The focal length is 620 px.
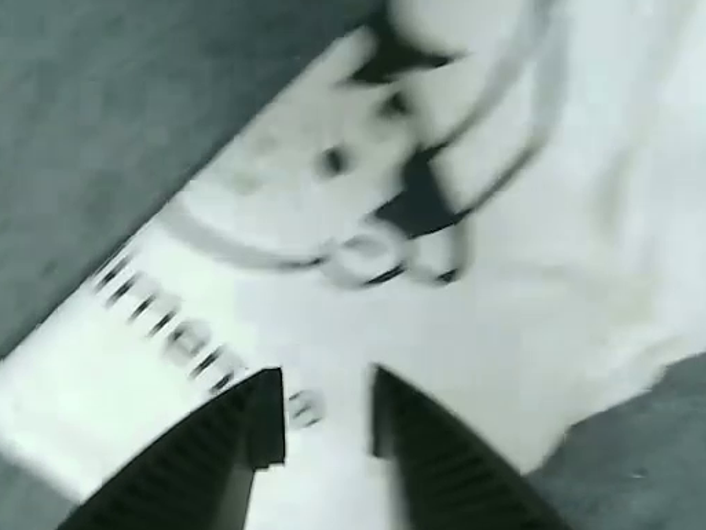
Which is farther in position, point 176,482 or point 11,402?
point 11,402

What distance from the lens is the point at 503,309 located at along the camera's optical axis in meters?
0.210

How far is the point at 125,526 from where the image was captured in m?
0.085

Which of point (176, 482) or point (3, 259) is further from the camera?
point (3, 259)

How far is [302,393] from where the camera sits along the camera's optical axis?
21.7cm

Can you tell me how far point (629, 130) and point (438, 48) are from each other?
0.065m

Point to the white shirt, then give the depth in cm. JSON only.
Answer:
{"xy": [570, 225], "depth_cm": 20.5}

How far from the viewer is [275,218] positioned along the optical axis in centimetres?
20.5

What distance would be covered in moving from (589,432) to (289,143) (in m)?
0.143

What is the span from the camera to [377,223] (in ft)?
0.673

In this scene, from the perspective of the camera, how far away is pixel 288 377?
0.708ft

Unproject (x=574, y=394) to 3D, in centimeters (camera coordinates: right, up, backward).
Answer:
(7.6, -4.4, -21.6)

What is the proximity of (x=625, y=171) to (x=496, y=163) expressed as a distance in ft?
0.132

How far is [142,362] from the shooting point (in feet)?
0.705

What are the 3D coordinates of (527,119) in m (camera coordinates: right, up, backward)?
(0.054, 0.045, -0.199)

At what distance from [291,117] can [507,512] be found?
143 millimetres

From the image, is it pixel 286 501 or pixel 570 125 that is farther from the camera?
pixel 286 501

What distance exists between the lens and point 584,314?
0.690 feet
